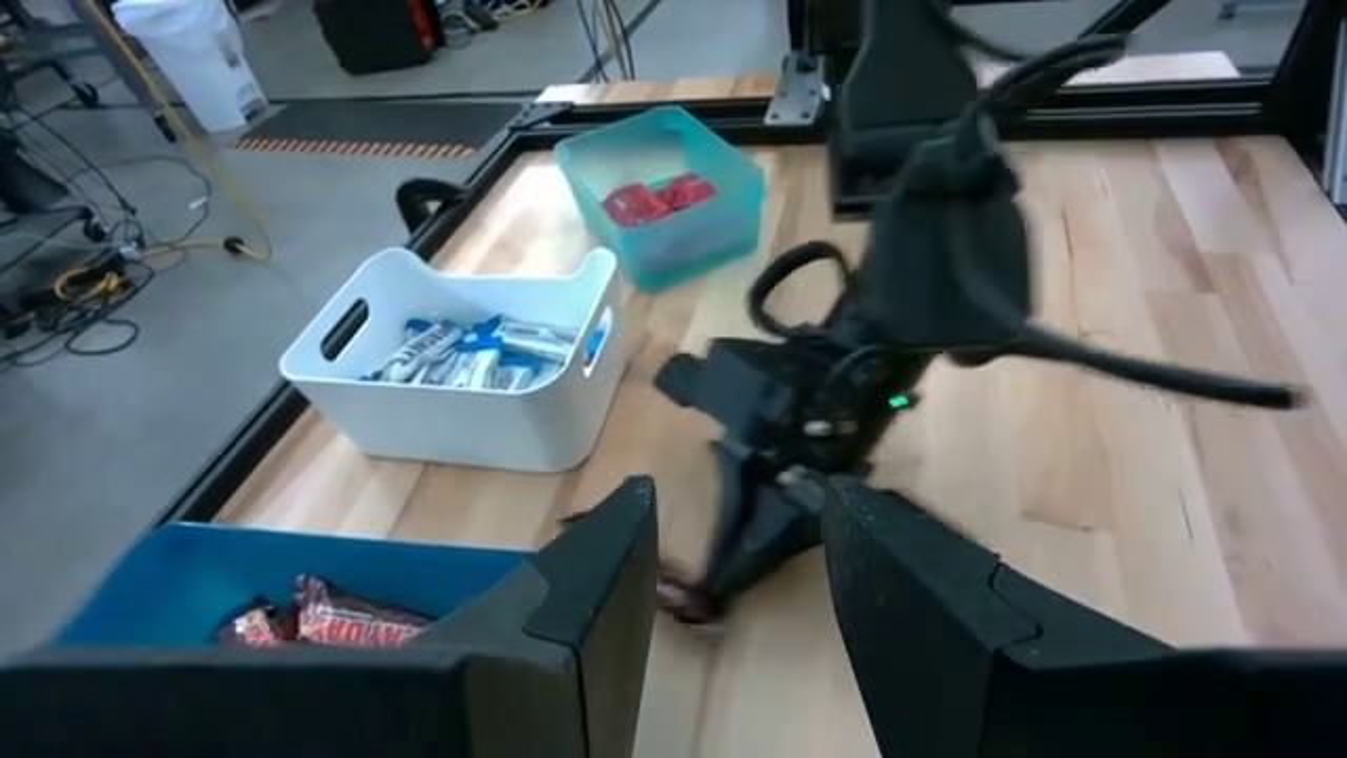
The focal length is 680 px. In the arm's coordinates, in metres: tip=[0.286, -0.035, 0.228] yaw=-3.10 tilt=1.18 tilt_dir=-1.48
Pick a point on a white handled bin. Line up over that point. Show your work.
White handled bin: pixel (527, 430)
Where the gripper would land: below the image
Gap right in the image ≈ -0.121 m
Gap up in the image ≈ 0.205 m
Image right, in the arm's axes = (cos(yaw), sin(yaw)) = (cos(-3.10), sin(-3.10)) = (-0.999, -0.042)
Image up, in the arm's axes = (-sin(yaw), cos(yaw)) = (0.042, -0.999)
Move = gap right × image right + gap up × image up = -0.121 × (-0.999, -0.042) + 0.205 × (0.042, -0.999) = (0.129, -0.200) m
Target = tip + move = (0.286, -0.035) + (0.129, -0.200) = (0.415, -0.235) m
Distance to move = √(0.129² + (-0.200)²) = 0.238 m
Already lined up (within 0.02 m)? 0.238 ≥ 0.02, so no
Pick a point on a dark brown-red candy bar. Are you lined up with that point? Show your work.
Dark brown-red candy bar: pixel (348, 622)
Where the gripper would land: below the image
Gap right in the image ≈ -0.199 m
Gap up in the image ≈ 0.100 m
Image right, in the arm's axes = (cos(yaw), sin(yaw)) = (cos(-3.10), sin(-3.10)) = (-0.999, -0.042)
Image up, in the arm's axes = (-sin(yaw), cos(yaw)) = (0.042, -0.999)
Move = gap right × image right + gap up × image up = -0.199 × (-0.999, -0.042) + 0.100 × (0.042, -0.999) = (0.203, -0.092) m
Target = tip + move = (0.286, -0.035) + (0.203, -0.092) = (0.489, -0.127) m
Distance to move = √(0.203² + (-0.092)²) = 0.223 m
Lined up (within 0.02 m)? 0.223 ≥ 0.02, so no
